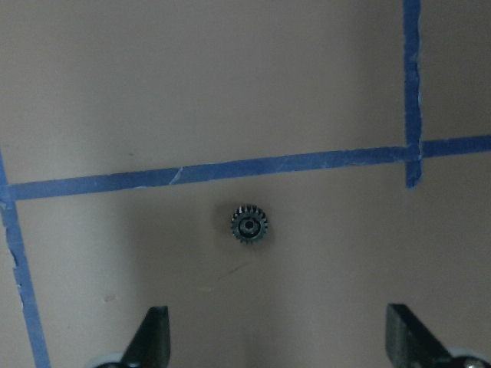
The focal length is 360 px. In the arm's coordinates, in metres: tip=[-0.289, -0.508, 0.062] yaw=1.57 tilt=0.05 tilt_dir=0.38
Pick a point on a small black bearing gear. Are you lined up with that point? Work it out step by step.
Small black bearing gear: pixel (248, 225)
Spot straight below the gripper: (266, 263)
Gap right in the picture ~ -0.011 m
Gap up in the picture ~ 0.025 m
Picture right, in the arm's axes = (cos(yaw), sin(yaw)) = (cos(1.57), sin(1.57)) = (0.001, 1.000)
Picture up, in the arm's axes = (-sin(yaw), cos(yaw)) = (-1.000, 0.001)
Move = gap right * picture right + gap up * picture up = -0.011 * (0.001, 1.000) + 0.025 * (-1.000, 0.001) = (-0.025, -0.011) m
Target = tip + move = (-0.289, -0.508) + (-0.025, -0.011) = (-0.314, -0.519) m
Length of the move = sqrt((-0.025)**2 + (-0.011)**2) = 0.027 m
Lined up (within 0.02 m)? 0.027 >= 0.02, so no
